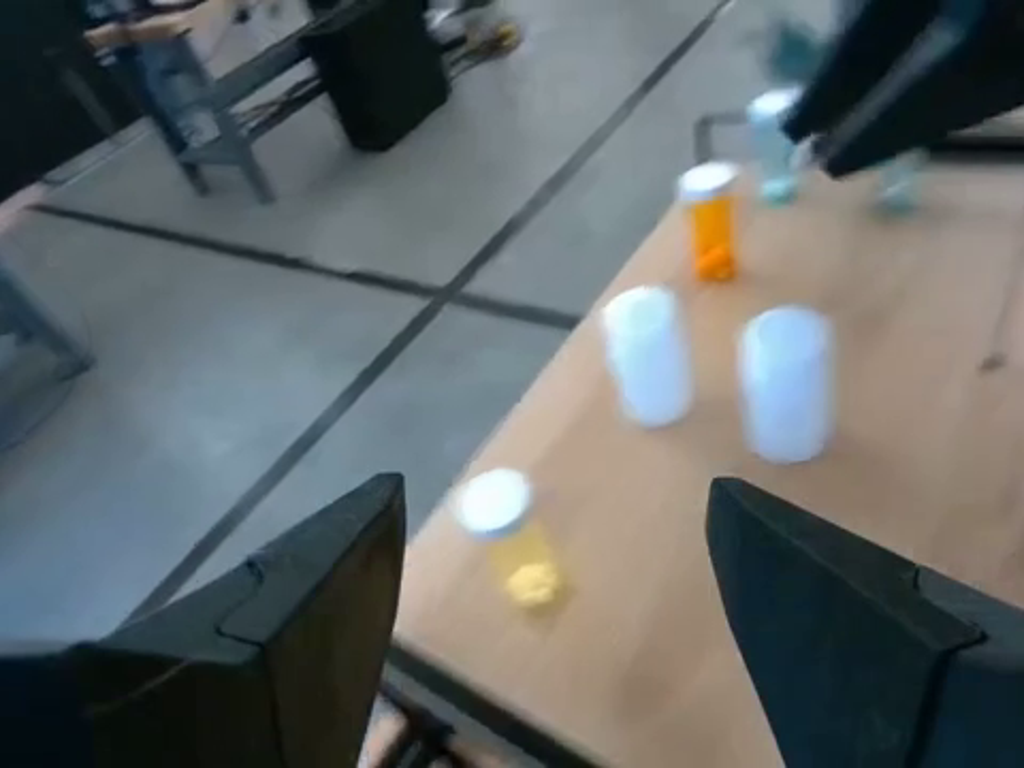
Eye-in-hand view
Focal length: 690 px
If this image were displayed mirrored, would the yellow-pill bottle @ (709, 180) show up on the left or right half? Left.
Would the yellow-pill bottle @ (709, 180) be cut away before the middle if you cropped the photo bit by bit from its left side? No.
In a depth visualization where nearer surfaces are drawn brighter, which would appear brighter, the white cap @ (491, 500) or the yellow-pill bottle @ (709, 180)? The white cap.
